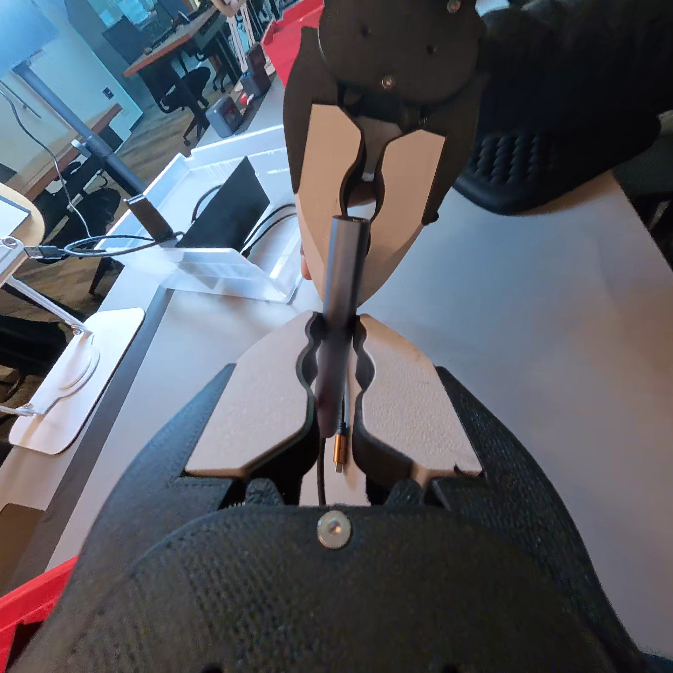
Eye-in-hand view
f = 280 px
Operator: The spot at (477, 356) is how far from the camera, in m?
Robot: 0.233 m
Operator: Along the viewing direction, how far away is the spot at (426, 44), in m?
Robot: 0.126 m
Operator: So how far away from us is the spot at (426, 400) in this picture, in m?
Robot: 0.081 m
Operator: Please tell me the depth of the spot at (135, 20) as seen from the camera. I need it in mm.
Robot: 3787 mm
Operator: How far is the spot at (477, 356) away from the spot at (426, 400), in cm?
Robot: 17.6 cm
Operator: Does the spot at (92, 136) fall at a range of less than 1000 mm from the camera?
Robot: yes
